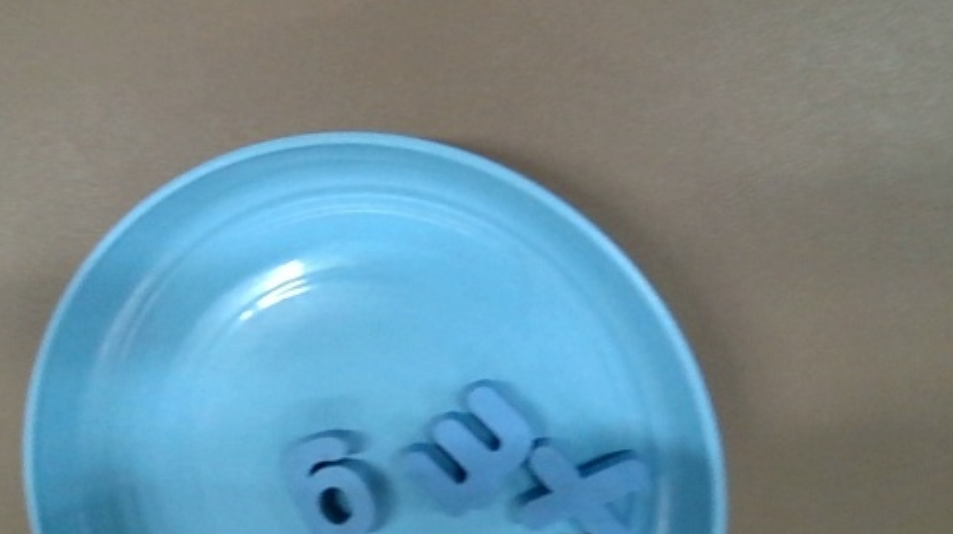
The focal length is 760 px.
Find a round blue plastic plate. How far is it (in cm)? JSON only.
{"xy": [162, 372], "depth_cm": 23.1}
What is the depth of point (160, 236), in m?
0.212
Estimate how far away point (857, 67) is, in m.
0.199
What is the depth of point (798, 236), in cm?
20.6
